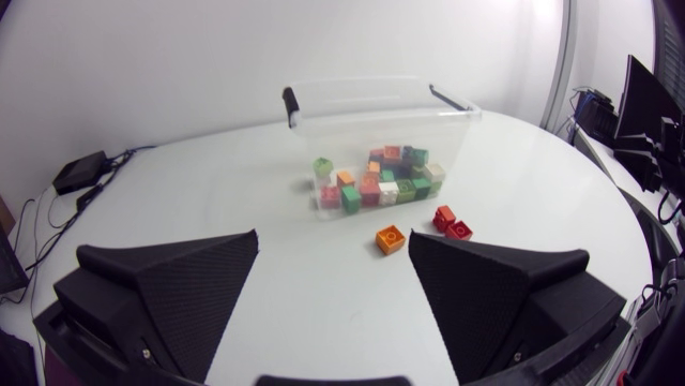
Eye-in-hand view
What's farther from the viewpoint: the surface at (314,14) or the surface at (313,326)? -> the surface at (314,14)
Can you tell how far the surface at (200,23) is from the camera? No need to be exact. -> 18 in
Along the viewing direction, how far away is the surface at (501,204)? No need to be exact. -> 16 in
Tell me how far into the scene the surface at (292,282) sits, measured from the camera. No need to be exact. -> 12 in
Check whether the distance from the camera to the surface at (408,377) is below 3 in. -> no
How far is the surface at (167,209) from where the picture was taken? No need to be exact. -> 16 in
